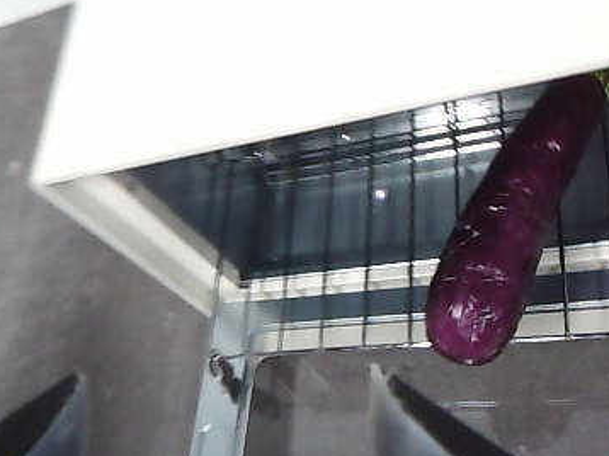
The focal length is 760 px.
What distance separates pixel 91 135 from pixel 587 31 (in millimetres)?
202

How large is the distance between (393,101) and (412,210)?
0.19 metres

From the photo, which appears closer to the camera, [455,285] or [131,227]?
[455,285]

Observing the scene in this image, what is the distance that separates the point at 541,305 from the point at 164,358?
25.0 cm

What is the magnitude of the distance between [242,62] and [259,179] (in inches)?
7.26

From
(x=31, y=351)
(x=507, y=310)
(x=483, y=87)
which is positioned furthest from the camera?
(x=31, y=351)

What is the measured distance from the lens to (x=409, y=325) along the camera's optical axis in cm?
41.1

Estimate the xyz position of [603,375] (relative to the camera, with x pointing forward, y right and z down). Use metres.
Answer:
(0.404, 0.150, 0.075)

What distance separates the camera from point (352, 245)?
0.45 metres

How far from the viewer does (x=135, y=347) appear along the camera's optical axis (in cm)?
53.0

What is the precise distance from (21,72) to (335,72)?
548 mm

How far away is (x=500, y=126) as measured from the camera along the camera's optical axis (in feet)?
1.48

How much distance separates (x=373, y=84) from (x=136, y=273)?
1.080ft

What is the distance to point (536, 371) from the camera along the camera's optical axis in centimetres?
41.7

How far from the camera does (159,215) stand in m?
0.37

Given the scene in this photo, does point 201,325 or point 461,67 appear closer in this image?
point 461,67

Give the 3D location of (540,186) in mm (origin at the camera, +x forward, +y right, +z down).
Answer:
(332, 98, -17)

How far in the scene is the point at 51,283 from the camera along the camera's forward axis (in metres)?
0.59

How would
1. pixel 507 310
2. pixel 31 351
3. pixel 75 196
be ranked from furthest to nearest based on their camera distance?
pixel 31 351 → pixel 75 196 → pixel 507 310

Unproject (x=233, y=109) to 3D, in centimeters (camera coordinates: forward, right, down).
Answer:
(30.6, -2.8, -4.7)

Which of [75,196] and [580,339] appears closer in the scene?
[75,196]

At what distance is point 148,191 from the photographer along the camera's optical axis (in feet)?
1.18

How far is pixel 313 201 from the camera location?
486 millimetres
